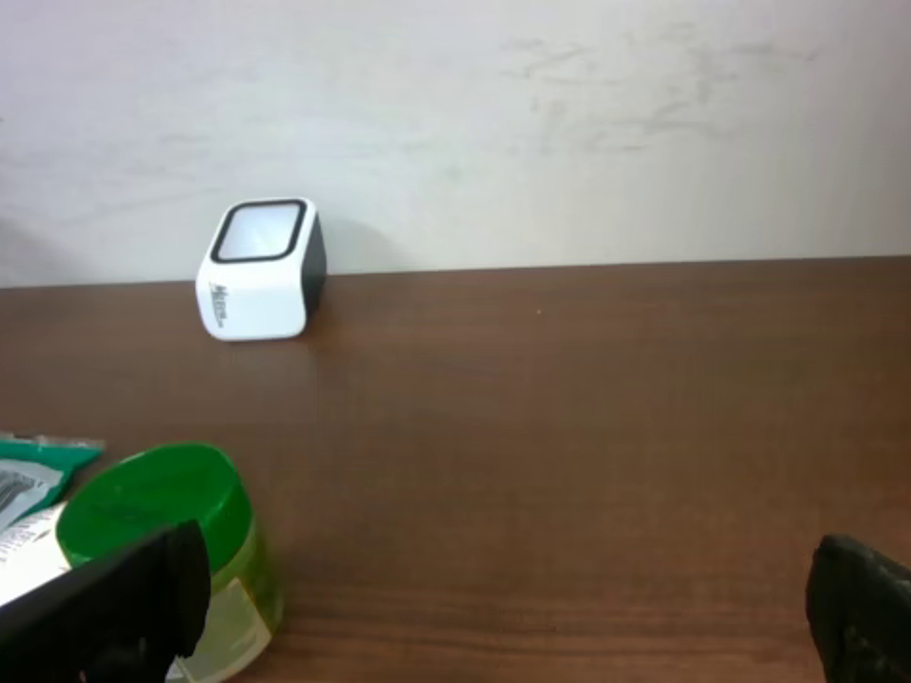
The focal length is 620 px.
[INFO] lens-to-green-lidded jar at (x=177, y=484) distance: 24.4 cm.
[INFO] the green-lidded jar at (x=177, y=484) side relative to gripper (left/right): Left.
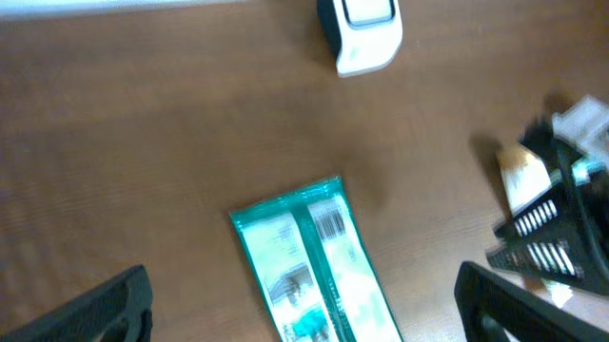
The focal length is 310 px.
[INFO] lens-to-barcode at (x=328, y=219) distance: 36.8 cm.
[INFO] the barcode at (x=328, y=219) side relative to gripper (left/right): Right.
